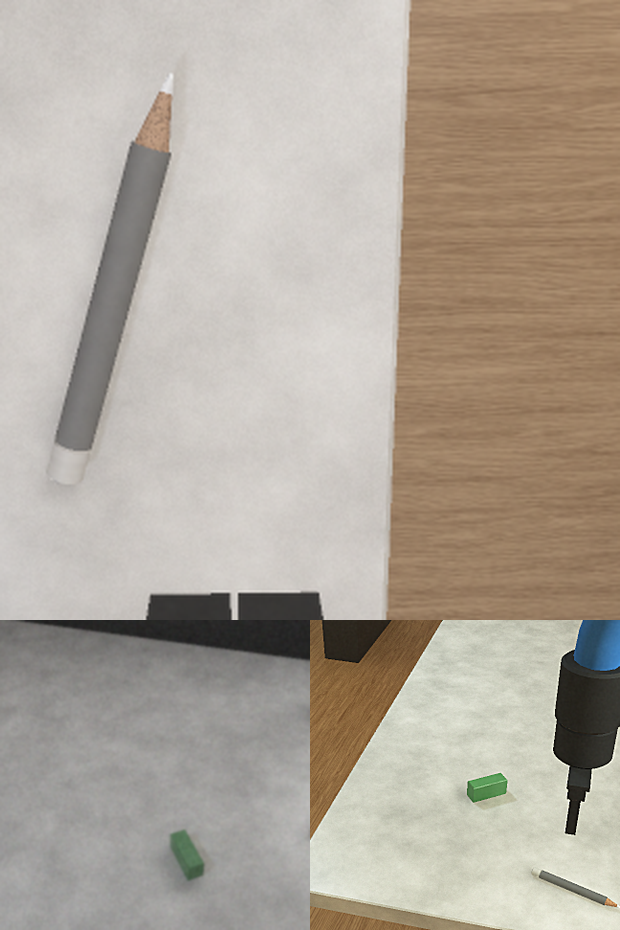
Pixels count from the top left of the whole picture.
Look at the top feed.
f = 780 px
I want to know how far the spot at (272, 355) is from the camera.
I'd say 24.2 centimetres.
How far is the marker @ (113, 291) from where the picture was taken?
21.9 centimetres, roughly.
How far from the camera would you say the spot at (224, 516) is?
Maybe 25.3 centimetres.
